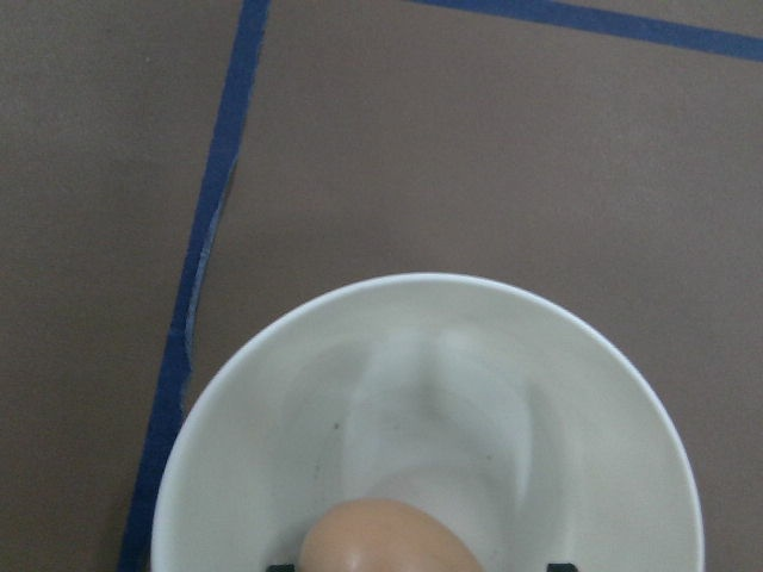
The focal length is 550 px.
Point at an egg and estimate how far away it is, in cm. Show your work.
Pixel: (383, 536)
Opposite edges: (308, 535), (456, 535)
Size in pixels = 456 − 308 = 148 px
Physical size ≈ 4.4 cm
Distance = focal length × physical size ÷ size in pixels = 550 × 4.4 ÷ 148 = 16.4 cm
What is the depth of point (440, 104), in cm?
19.7
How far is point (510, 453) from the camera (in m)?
0.176
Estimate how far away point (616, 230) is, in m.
0.192
